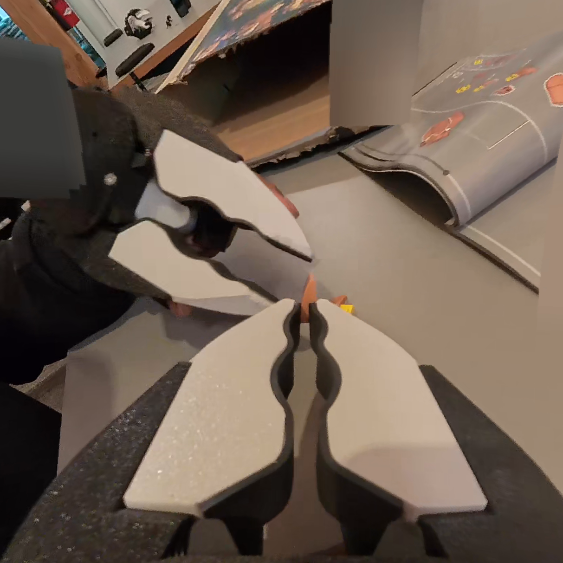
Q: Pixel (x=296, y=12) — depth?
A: ~0.368 m
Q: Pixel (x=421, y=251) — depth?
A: ~0.228 m
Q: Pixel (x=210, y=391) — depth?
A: ~0.085 m
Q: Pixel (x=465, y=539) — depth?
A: ~0.052 m
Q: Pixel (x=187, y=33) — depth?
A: ~1.586 m
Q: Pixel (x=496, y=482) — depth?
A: ~0.061 m
